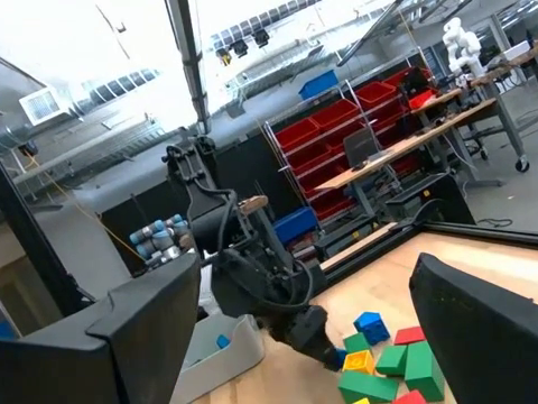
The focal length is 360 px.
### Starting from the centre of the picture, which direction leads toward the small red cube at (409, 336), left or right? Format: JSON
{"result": "right"}

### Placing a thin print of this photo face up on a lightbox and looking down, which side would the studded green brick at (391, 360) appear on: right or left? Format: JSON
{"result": "right"}

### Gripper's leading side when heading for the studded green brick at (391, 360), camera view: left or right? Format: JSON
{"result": "right"}

